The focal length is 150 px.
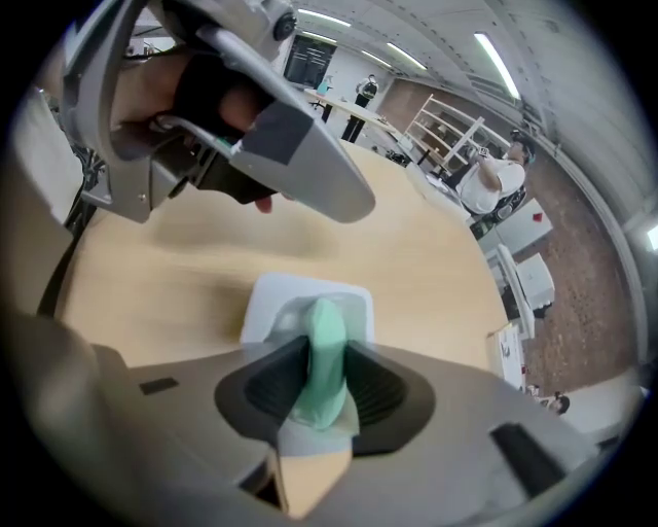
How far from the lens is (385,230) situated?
0.861 ft

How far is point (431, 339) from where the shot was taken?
0.19 metres

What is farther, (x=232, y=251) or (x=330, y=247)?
(x=330, y=247)

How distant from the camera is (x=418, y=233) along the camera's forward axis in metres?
0.30

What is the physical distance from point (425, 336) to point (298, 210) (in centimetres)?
25.7

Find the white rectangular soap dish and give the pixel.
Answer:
(283,299)

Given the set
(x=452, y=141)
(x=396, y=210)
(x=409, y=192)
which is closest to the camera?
(x=396, y=210)

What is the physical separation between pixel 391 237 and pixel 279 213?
18.9cm

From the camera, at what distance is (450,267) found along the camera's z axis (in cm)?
29.6

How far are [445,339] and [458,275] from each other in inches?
6.82

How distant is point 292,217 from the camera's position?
8.07 inches

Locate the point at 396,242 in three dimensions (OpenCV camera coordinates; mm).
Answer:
(121, -33, 258)

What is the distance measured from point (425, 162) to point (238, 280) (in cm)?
498.4

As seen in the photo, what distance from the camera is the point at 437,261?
0.28 m

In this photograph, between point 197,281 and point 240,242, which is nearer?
point 197,281

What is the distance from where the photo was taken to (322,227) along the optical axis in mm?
214

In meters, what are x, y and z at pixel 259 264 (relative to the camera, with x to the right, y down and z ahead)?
(-0.074, 0.003, 0.160)

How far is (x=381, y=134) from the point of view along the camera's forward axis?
4.03 metres
